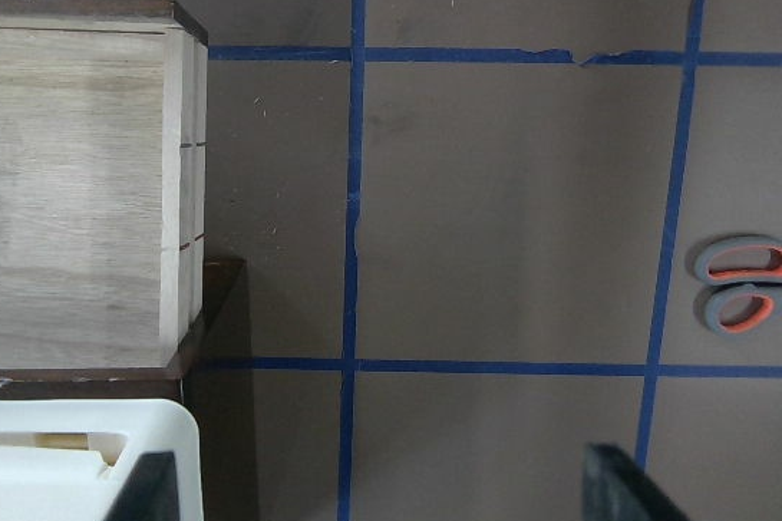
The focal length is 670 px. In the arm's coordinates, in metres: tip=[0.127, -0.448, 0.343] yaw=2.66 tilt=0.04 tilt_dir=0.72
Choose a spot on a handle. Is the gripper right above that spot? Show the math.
Handle: pixel (726, 249)
Going straight down, the gripper lands at: (351, 235)
Offset right in the picture ≈ 0.280 m
Offset up in the picture ≈ -0.016 m
Picture right, in the arm's axes = (cos(yaw), sin(yaw)) = (cos(2.66), sin(2.66)) = (-0.886, 0.463)
Picture up, in the arm's axes = (-sin(yaw), cos(yaw)) = (-0.463, -0.886)
Move = offset right * picture right + offset up * picture up = 0.280 * (-0.886, 0.463) + (-0.016) * (-0.463, -0.886) = (-0.241, 0.144) m
Goal = tip + move = (0.127, -0.448) + (-0.241, 0.144) = (-0.114, -0.304) m
Length of the move = sqrt((-0.241)^2 + 0.144^2) = 0.281 m
Lined up (within 0.02 m)? 0.281 >= 0.02, so no
